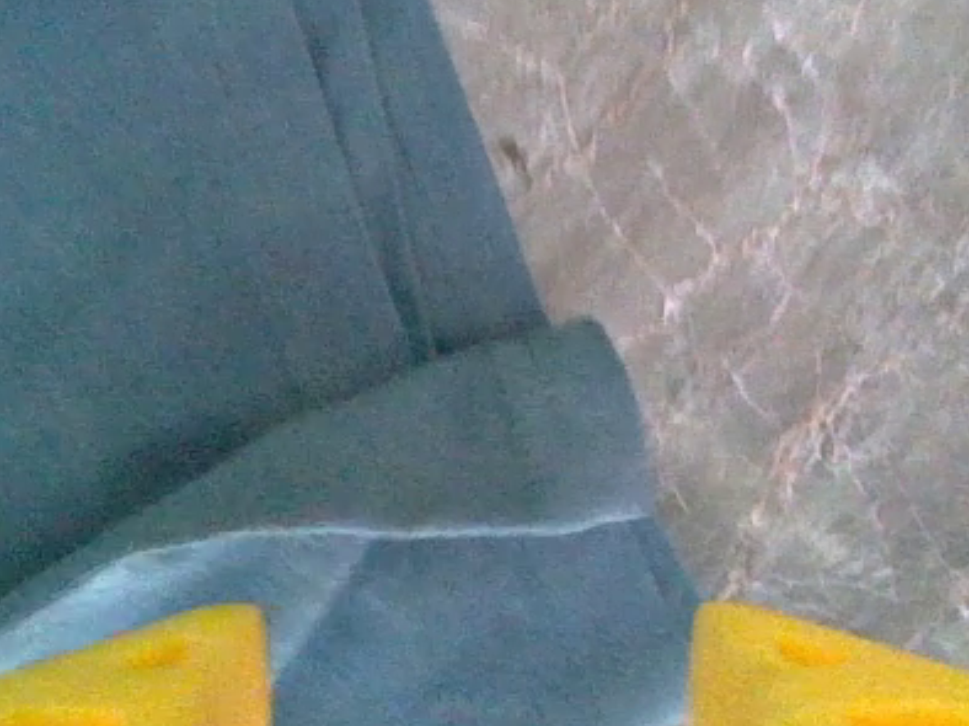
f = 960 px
Check whether the shirt @ (468, 641) sits less than 5.2 inches away from the jaw tips. Answer: Yes
